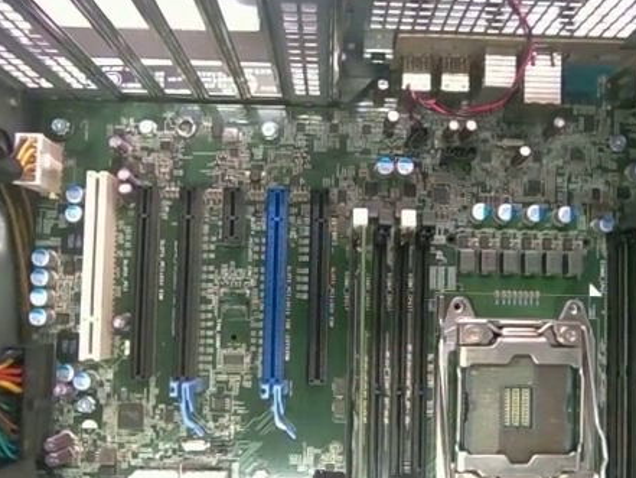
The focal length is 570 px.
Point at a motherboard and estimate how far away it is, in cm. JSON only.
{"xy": [364, 290], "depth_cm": 27.3}
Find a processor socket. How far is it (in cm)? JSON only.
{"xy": [518, 416], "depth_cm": 27.1}
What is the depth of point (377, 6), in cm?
22.3
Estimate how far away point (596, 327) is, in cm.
27.7
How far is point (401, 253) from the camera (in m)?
0.27
